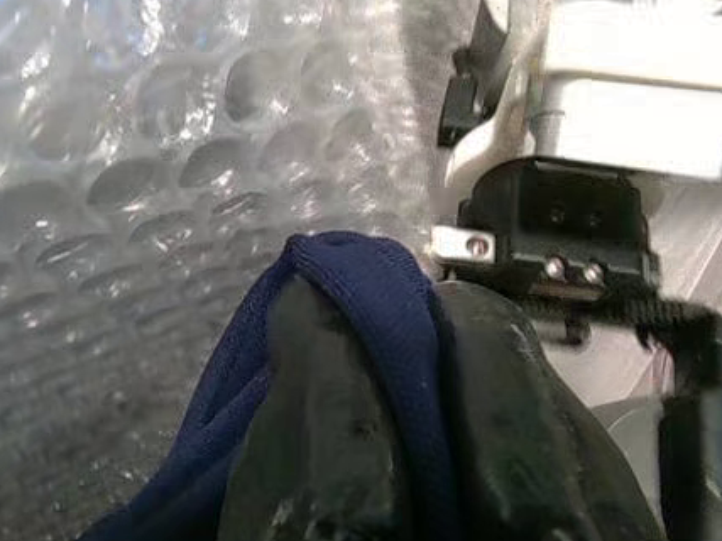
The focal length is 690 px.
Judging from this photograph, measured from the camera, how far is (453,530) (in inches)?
2.48

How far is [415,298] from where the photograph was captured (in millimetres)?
77

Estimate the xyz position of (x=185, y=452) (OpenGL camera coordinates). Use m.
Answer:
(-0.026, -0.027, -0.103)

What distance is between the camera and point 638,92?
137 millimetres

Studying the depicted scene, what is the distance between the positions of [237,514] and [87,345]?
74 mm

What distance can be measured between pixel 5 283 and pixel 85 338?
0.029m

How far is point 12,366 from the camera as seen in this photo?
0.117 meters

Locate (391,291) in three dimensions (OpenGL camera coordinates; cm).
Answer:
(0.3, -0.2, -7.6)

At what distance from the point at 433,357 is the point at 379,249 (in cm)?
2.0

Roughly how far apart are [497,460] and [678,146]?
0.327 ft

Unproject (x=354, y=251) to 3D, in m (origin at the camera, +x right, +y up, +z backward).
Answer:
(-0.001, 0.002, -0.083)

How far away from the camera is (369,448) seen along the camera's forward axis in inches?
2.40

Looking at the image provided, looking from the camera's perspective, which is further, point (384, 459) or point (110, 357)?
point (110, 357)

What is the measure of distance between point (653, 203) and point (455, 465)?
13.4 centimetres

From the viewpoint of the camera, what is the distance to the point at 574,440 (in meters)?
0.064

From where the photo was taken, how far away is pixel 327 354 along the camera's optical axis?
69 mm

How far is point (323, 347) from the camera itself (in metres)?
0.070

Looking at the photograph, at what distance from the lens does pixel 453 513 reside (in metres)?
0.063

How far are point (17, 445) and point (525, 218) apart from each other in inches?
4.68

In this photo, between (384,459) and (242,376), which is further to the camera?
(242,376)
